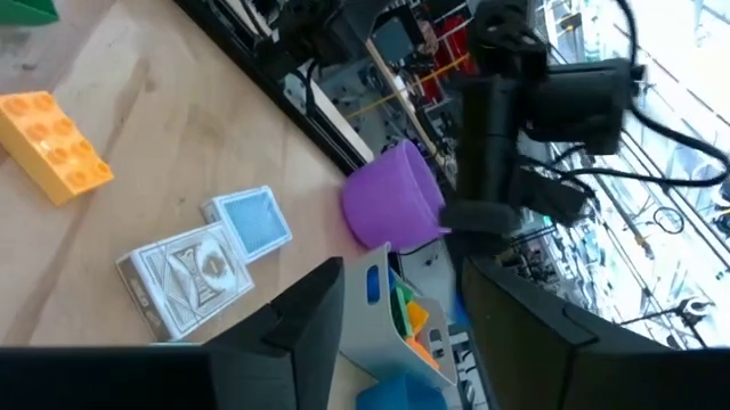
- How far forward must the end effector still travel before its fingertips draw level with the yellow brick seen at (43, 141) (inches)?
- around 4.5 inches
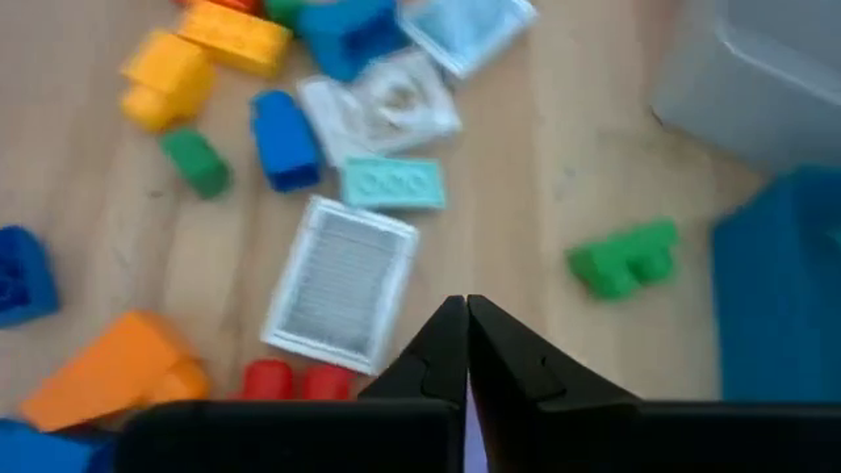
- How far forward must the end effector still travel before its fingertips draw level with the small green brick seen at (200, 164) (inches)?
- around 5.8 inches
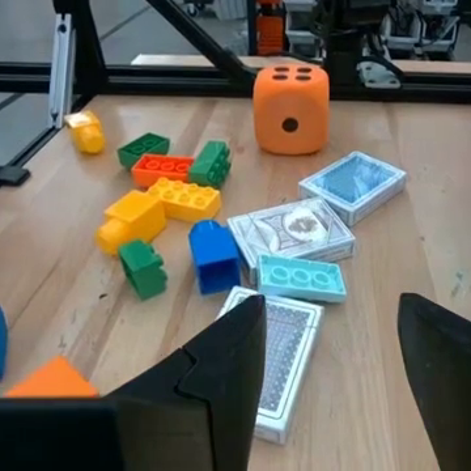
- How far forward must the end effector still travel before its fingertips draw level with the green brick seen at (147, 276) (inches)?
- around 7.1 inches
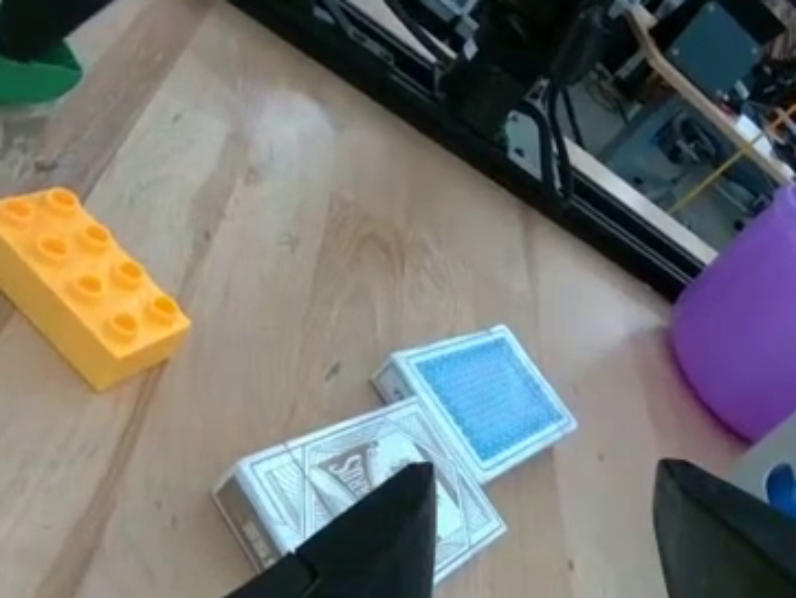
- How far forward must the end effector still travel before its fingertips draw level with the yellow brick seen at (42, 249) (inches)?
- around 4.4 inches
